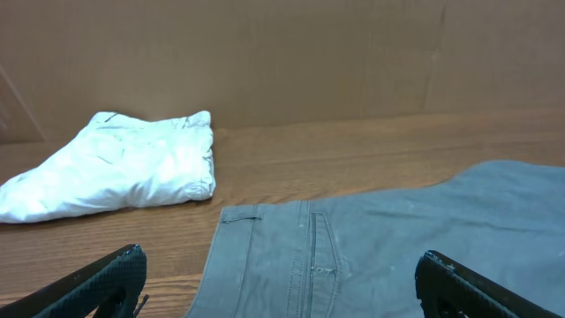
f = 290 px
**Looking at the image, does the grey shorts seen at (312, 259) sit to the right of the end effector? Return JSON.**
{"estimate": true}

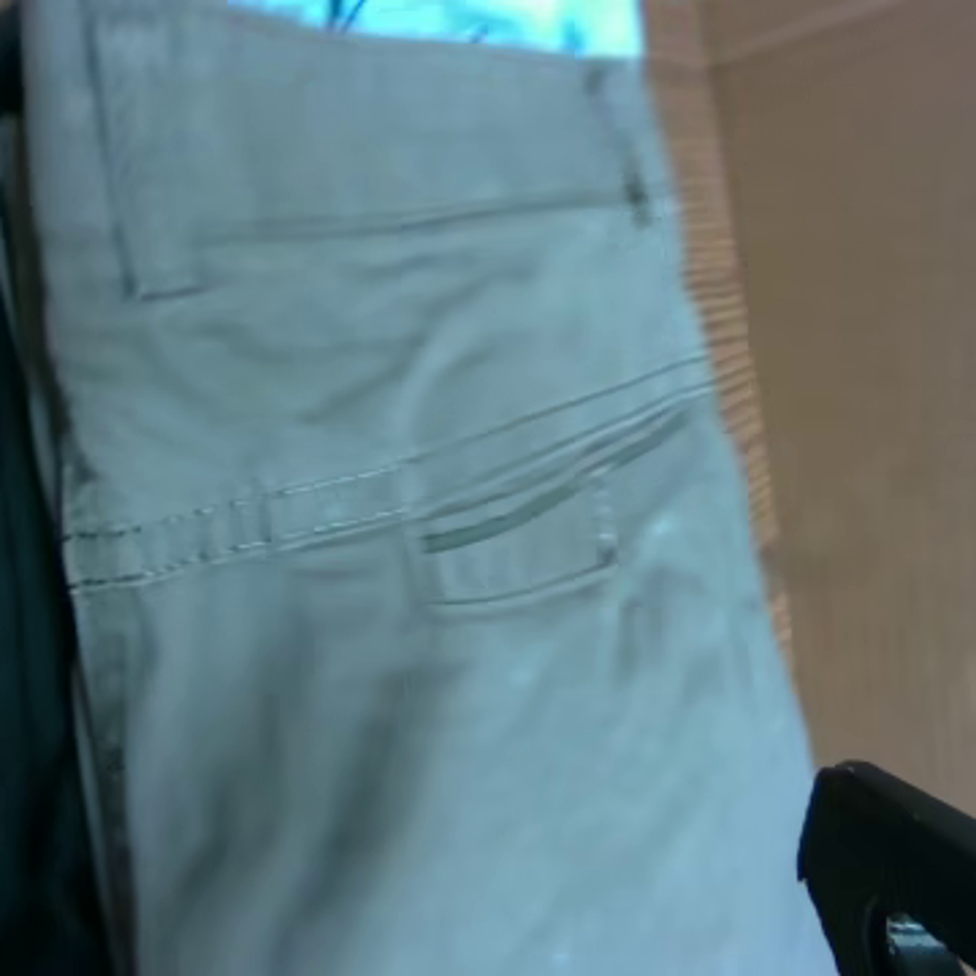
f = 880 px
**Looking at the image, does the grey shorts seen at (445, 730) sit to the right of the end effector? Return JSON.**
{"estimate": true}

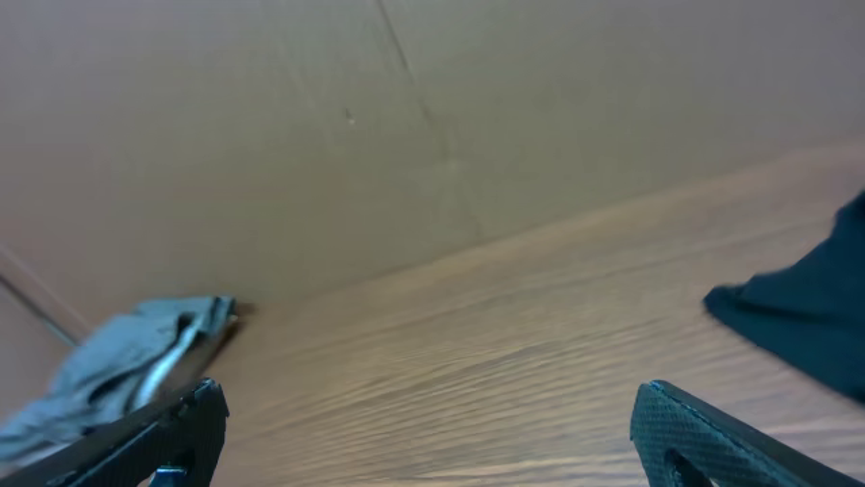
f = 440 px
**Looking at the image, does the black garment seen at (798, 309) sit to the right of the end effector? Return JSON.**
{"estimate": true}

